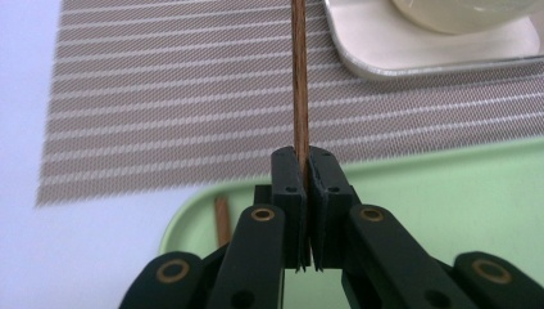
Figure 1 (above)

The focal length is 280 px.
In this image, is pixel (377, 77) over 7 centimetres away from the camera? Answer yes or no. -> yes
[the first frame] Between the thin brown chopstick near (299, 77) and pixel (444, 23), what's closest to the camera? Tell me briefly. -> The thin brown chopstick near (299, 77), it seems.
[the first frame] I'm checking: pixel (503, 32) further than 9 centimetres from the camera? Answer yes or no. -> yes
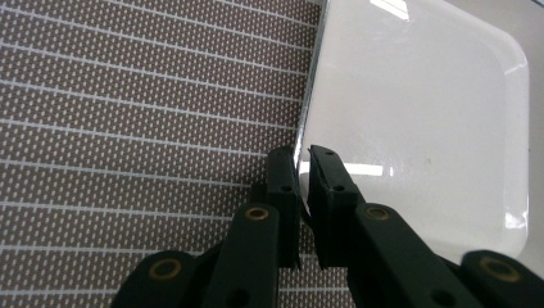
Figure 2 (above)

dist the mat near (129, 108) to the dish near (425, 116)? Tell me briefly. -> Approximately 13.4 centimetres.
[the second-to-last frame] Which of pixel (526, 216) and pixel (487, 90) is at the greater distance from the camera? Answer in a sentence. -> Pixel (487, 90) is further away.
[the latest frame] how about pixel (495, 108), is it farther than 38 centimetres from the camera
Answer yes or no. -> no
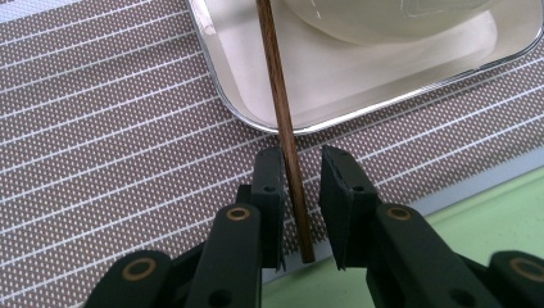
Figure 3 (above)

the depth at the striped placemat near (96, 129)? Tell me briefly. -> Approximately 12.5 centimetres.
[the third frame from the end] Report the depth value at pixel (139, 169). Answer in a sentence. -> It's 15.0 centimetres away.
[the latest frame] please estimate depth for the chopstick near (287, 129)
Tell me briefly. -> Approximately 8.9 centimetres.
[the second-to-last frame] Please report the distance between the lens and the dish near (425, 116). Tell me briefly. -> 13.9 centimetres from the camera.
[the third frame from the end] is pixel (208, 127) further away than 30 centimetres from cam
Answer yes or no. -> no
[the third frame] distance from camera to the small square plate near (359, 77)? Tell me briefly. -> Approximately 13.1 centimetres.
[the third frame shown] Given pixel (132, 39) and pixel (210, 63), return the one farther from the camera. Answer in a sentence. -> Pixel (132, 39), it's more distant.
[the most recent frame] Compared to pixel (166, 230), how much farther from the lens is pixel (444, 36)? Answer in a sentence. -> Pixel (444, 36) sits 2.3 centimetres further back.
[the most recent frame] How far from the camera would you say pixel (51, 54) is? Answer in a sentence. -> I'd say 13.4 centimetres.
